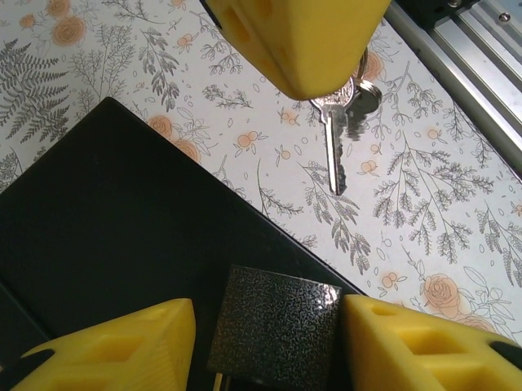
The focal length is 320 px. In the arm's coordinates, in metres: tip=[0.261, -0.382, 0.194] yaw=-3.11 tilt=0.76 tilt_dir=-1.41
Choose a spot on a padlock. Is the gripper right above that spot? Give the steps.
Padlock: at (273, 330)
Spot straight below the gripper: (269, 312)
Offset right in the picture ~ 0.002 m
Offset up in the picture ~ -0.004 m
Picture right, in the arm's axes = (cos(yaw), sin(yaw)) = (cos(-3.11), sin(-3.11)) = (-1.000, -0.032)
Picture up, in the arm's axes = (-sin(yaw), cos(yaw)) = (0.032, -1.000)
Move = offset right * picture right + offset up * picture up = 0.002 * (-1.000, -0.032) + (-0.004) * (0.032, -1.000) = (-0.002, 0.004) m
Target = tip + move = (0.261, -0.382) + (-0.002, 0.004) = (0.259, -0.378) m
Length of the move = sqrt((-0.002)**2 + 0.004**2) = 0.004 m
Lined up (within 0.02 m)? 0.004 < 0.02, so yes
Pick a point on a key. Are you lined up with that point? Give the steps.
Key: at (333, 151)
Spot straight below the gripper: (269, 312)
Offset right in the picture ~ 0.021 m
Offset up in the picture ~ 0.043 m
Picture right, in the arm's axes = (cos(yaw), sin(yaw)) = (cos(-3.11), sin(-3.11)) = (-1.000, -0.032)
Picture up, in the arm's axes = (-sin(yaw), cos(yaw)) = (0.032, -1.000)
Move = offset right * picture right + offset up * picture up = 0.021 * (-1.000, -0.032) + 0.043 * (0.032, -1.000) = (-0.020, -0.044) m
Target = tip + move = (0.261, -0.382) + (-0.020, -0.044) = (0.241, -0.426) m
Length of the move = sqrt((-0.020)**2 + (-0.044)**2) = 0.048 m
Lined up (within 0.02 m)? 0.048 >= 0.02, so no
